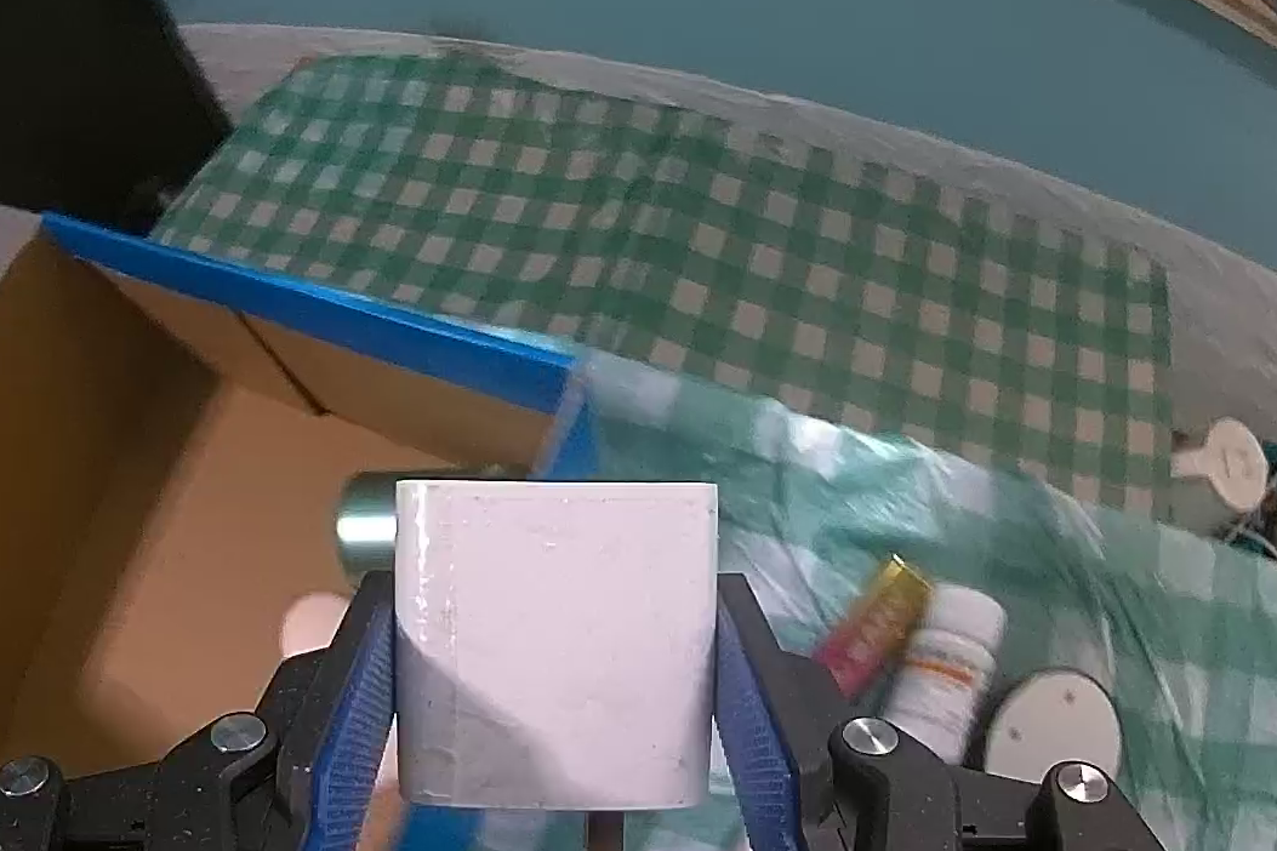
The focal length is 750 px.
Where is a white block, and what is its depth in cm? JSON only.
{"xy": [554, 614], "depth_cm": 10.6}
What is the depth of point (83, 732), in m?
0.251
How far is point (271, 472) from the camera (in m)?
0.293
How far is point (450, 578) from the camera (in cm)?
10.7
